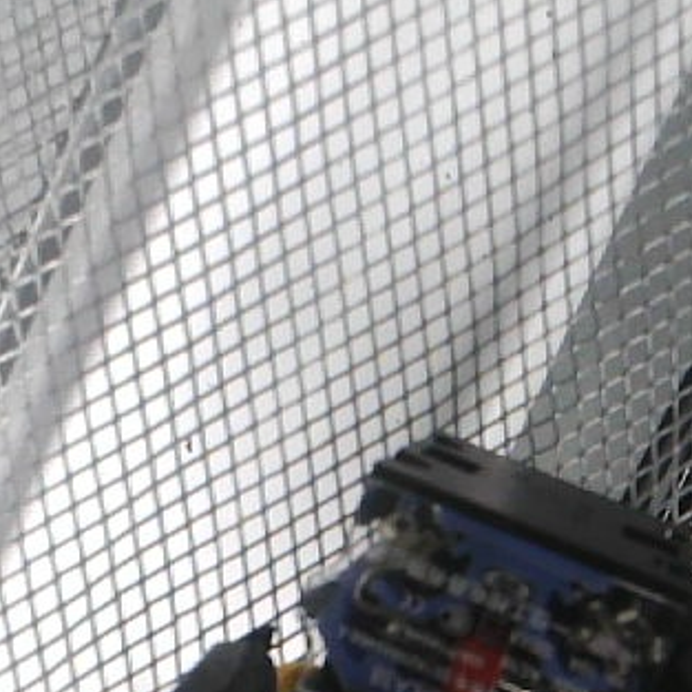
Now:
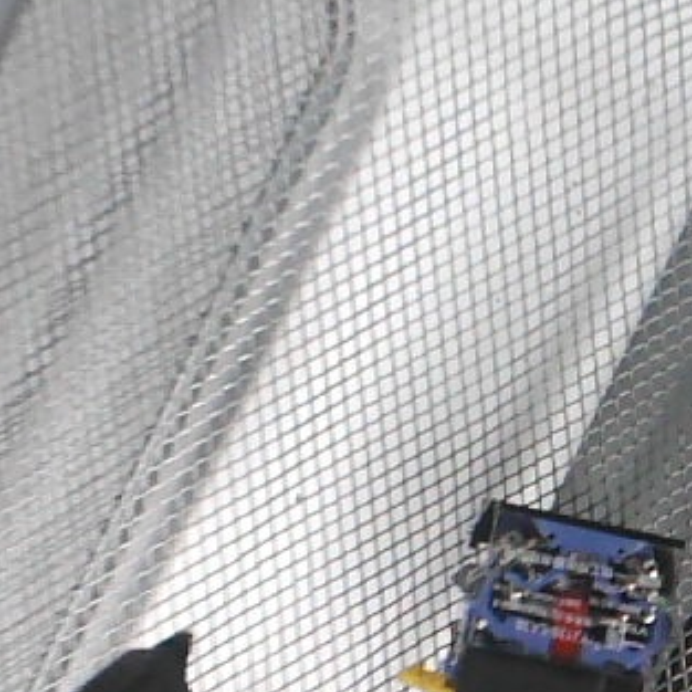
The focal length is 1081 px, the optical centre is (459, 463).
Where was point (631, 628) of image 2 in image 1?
moved
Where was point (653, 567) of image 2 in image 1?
moved
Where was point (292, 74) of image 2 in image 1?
out of view
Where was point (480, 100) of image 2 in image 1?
out of view
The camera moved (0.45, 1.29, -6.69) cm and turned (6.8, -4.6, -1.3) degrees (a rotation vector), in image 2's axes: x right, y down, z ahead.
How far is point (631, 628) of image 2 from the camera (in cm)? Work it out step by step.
Same point in image 1: it moved, so can't triangulate
Estimated depth ≈ 19.3 cm
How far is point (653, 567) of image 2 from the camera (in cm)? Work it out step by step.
Same point in image 1: it moved, so can't triangulate
Estimated depth ≈ 19.8 cm
